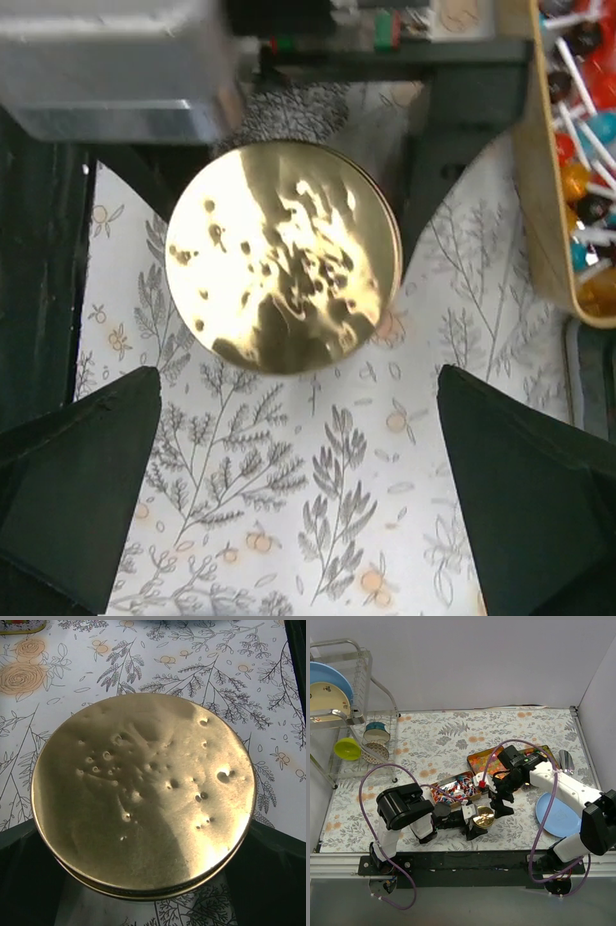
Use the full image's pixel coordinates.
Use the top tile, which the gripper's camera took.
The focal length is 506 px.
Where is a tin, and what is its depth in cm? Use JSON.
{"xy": [284, 255], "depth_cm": 17.1}
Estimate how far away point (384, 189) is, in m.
0.227
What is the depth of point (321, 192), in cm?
16.6
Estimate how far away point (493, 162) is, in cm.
21.9
